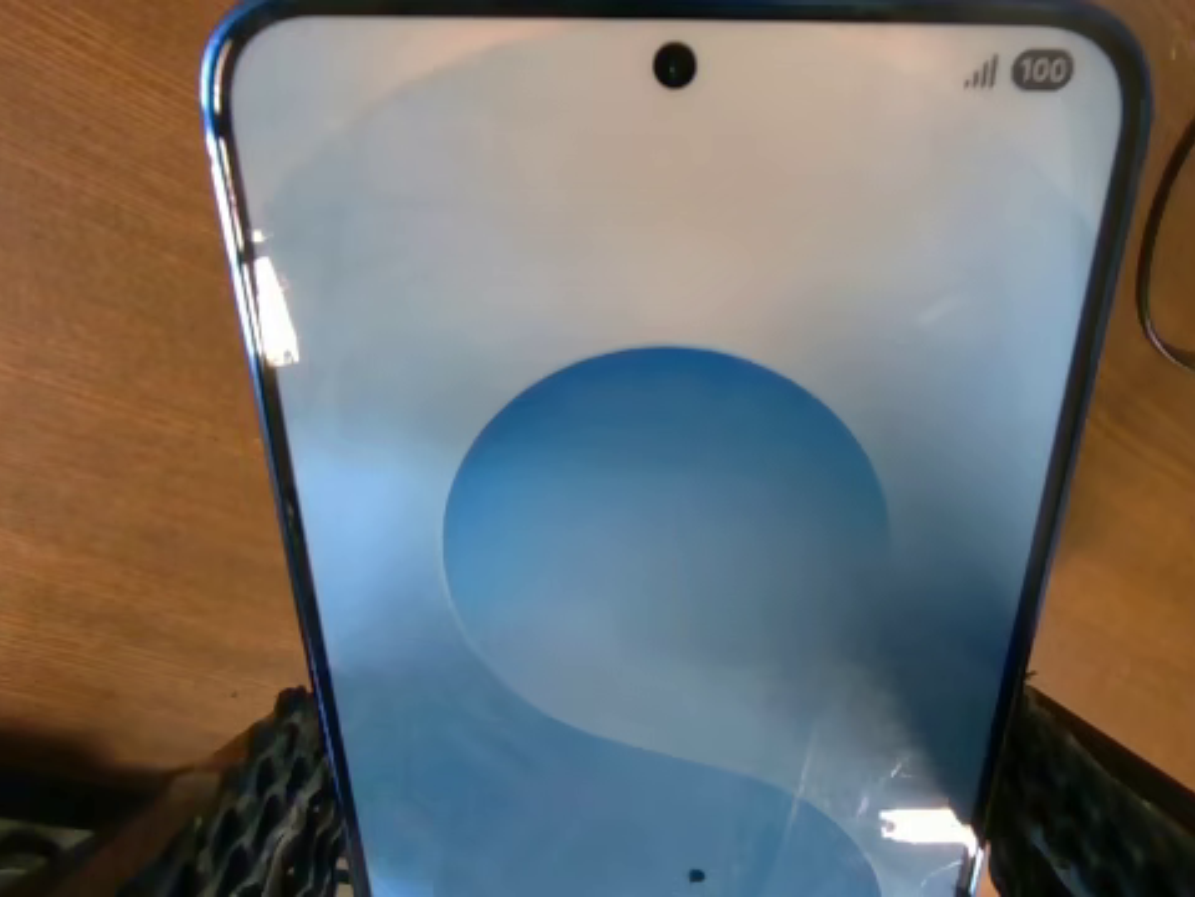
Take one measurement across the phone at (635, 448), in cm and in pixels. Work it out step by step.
Physical size ≈ 7.6 cm
Opposite edges: (267, 448), (1074, 448)
Apparent size = 1074 - 267 = 807 px
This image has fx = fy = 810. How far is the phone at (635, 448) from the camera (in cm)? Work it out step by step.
Depth = focal length × physical size / apparent size = 810 × 7.6 / 807 = 7.6 cm
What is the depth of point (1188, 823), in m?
0.06
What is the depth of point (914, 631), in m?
0.08
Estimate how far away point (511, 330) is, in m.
0.07
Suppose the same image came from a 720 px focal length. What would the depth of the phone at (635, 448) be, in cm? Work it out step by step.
Depth = focal length × physical size / apparent size = 720 × 7.6 / 807 = 6.8 cm
